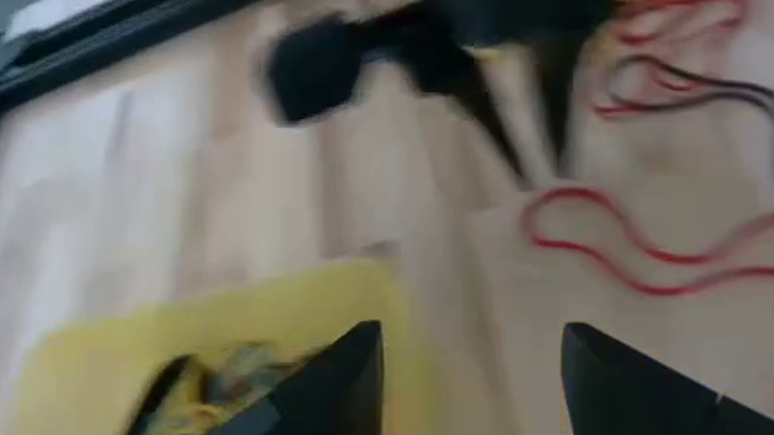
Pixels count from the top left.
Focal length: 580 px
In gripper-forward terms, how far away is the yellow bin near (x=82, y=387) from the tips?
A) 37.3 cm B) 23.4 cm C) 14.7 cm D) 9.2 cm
C
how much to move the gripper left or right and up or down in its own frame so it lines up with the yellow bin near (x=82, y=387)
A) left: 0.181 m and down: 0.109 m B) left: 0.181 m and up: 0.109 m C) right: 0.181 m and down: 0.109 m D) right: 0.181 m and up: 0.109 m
A
